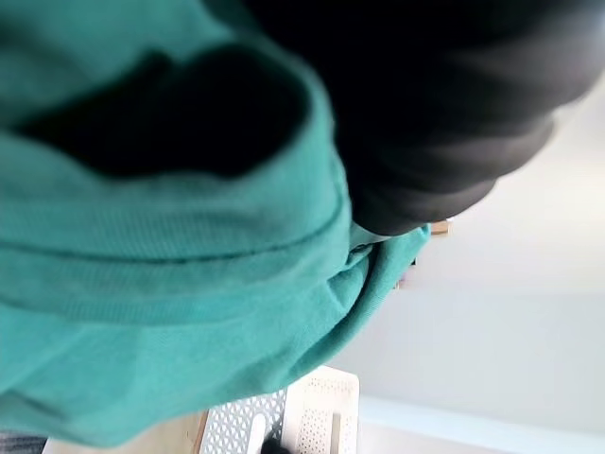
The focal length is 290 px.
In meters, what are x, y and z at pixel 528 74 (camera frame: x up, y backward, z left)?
(0.046, -0.081, -0.060)

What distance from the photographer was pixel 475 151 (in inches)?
3.79

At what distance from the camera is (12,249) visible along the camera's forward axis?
0.075 metres

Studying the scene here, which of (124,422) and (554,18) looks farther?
(124,422)

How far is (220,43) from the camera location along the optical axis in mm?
83

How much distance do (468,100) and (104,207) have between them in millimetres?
106

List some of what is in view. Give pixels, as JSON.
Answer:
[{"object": "green garment", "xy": [171, 313]}]

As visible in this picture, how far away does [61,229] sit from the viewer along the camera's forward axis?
77 millimetres

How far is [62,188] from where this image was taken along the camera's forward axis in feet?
0.248

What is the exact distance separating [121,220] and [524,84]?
0.383ft

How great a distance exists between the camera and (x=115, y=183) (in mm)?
78

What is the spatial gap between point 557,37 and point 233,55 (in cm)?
8.4

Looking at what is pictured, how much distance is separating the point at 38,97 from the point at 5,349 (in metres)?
0.068

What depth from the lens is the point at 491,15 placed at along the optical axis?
71mm

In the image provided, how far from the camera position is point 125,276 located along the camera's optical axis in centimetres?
8.2

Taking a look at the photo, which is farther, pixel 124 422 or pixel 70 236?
pixel 124 422

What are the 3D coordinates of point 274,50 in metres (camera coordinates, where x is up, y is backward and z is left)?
(0.053, -0.081, 0.009)
